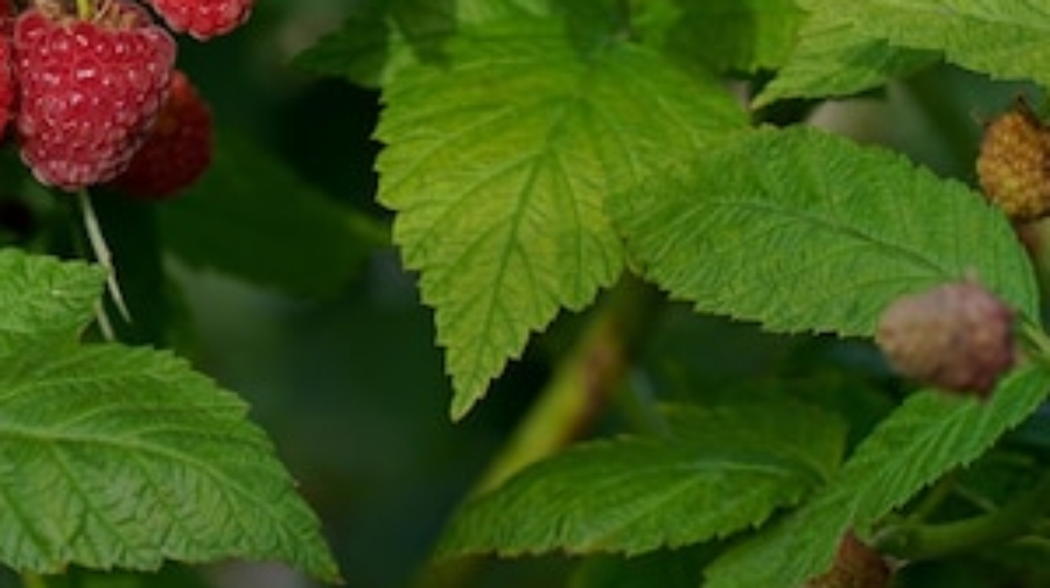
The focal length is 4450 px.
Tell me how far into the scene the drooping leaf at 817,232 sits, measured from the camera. 22.1 inches
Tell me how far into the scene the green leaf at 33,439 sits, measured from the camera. 21.7 inches
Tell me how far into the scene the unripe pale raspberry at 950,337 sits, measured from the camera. 19.1 inches
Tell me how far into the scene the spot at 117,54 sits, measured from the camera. 21.6 inches
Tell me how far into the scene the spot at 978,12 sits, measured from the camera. 22.3 inches
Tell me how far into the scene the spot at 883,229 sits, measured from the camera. 22.0 inches
